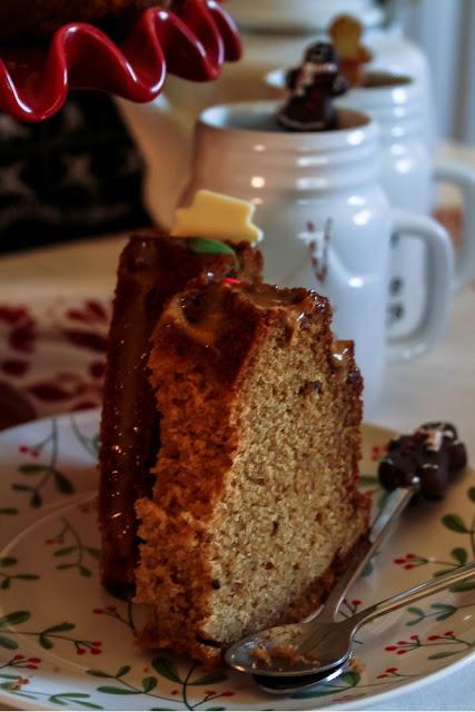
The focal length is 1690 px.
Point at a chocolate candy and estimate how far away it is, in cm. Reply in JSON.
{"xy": [314, 91], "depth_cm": 57.5}
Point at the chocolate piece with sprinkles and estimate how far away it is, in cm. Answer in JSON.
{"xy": [424, 458], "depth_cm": 52.6}
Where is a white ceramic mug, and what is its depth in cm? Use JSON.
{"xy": [325, 220], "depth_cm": 56.1}
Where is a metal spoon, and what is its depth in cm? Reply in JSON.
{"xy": [329, 606], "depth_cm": 46.9}
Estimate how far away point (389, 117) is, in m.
0.637
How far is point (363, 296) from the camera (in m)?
0.577
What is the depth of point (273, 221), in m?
0.555
